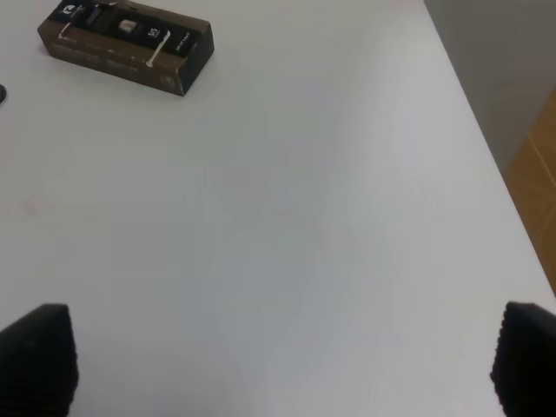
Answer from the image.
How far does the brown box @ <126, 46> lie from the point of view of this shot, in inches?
18.8 in
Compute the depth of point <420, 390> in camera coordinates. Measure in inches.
12.8 in
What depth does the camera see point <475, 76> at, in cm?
103.9 cm
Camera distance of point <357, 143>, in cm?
44.6 cm
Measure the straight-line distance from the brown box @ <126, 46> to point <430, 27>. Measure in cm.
30.0 cm
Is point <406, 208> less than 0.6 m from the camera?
yes
